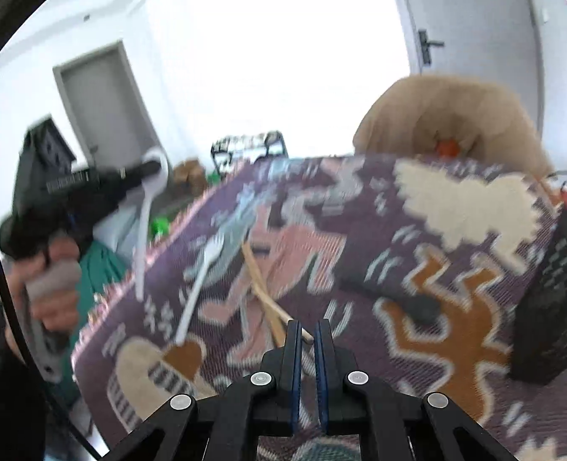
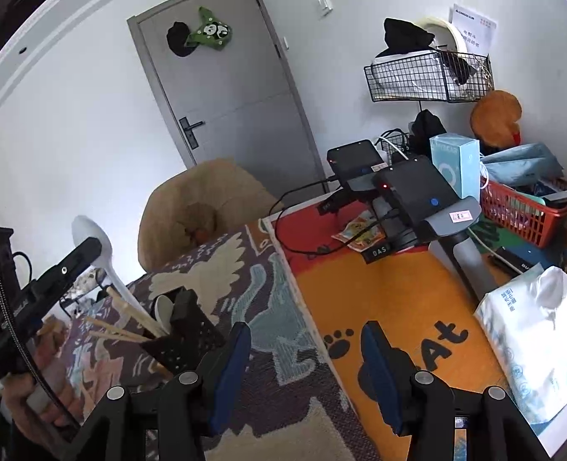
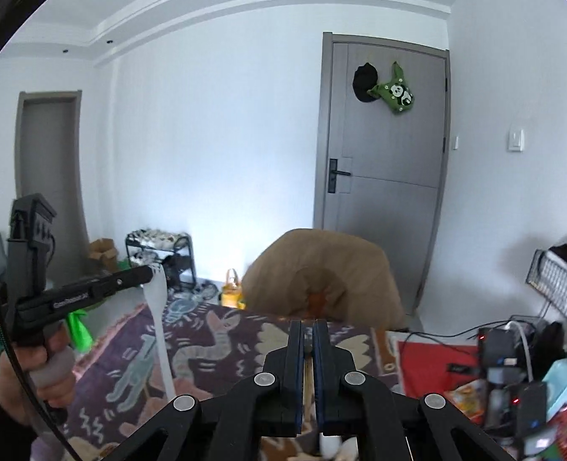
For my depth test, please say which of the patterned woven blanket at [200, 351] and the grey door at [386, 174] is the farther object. The grey door
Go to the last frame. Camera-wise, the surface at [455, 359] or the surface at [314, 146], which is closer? The surface at [455, 359]
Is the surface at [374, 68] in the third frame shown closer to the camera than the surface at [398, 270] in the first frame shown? No
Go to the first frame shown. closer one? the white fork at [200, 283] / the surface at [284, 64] The white fork at [200, 283]
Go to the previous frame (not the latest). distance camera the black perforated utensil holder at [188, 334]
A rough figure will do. 0.22 meters
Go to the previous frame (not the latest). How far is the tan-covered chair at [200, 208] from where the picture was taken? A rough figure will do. 0.76 meters
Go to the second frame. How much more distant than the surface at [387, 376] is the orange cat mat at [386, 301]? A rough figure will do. 0.23 meters
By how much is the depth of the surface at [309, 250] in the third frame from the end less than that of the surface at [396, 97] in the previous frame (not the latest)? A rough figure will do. 0.14 meters
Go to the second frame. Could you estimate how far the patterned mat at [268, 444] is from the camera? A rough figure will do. 0.19 meters
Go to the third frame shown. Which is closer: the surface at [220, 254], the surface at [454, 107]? The surface at [454, 107]
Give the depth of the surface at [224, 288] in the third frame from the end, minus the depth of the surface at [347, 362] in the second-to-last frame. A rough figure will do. 0.05 meters
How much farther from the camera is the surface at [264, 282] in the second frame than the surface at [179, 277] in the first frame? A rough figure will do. 0.06 meters
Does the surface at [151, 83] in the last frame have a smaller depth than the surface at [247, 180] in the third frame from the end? No
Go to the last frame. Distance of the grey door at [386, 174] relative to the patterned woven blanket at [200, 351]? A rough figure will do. 1.46 meters
